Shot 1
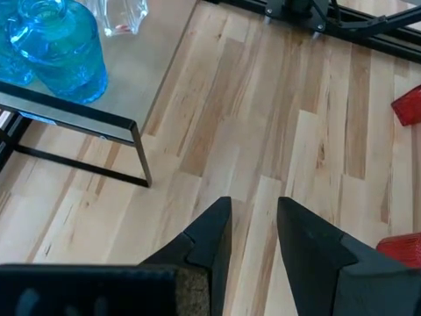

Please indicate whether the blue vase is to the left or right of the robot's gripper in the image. left
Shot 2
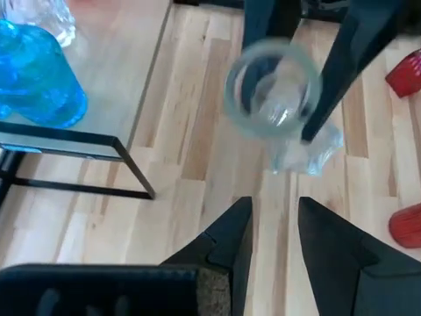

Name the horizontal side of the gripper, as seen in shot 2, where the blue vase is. left
